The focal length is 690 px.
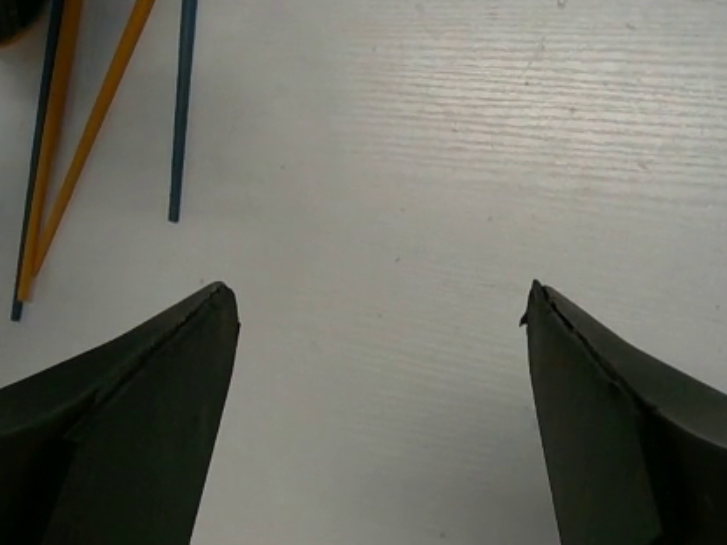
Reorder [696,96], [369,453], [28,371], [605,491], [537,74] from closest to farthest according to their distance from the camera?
[605,491]
[696,96]
[537,74]
[369,453]
[28,371]

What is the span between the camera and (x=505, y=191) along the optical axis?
30.0cm

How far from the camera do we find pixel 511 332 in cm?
30.1

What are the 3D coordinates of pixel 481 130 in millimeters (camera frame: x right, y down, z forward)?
(53, -64, 303)

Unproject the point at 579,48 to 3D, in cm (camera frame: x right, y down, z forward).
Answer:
(9.4, -9.8, 28.7)

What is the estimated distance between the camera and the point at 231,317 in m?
0.150

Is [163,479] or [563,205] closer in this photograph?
[163,479]

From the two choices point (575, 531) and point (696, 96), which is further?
point (696, 96)

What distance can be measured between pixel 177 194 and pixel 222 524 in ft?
0.548

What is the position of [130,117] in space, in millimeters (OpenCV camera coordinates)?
(-123, -82, 366)

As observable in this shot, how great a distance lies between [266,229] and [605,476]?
0.265m

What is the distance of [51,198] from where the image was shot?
38.3 cm

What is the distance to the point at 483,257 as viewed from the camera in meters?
0.304

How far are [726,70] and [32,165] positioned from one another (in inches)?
13.90

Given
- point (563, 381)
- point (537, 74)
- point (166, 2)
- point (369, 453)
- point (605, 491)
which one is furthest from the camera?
point (166, 2)

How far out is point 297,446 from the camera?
337mm

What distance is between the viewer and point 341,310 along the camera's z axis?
0.328 meters

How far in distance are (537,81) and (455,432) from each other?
0.528ft

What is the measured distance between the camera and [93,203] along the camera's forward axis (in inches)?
14.76

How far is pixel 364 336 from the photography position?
0.324 meters

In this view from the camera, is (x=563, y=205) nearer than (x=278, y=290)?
Yes

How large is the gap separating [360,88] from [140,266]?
14.9cm
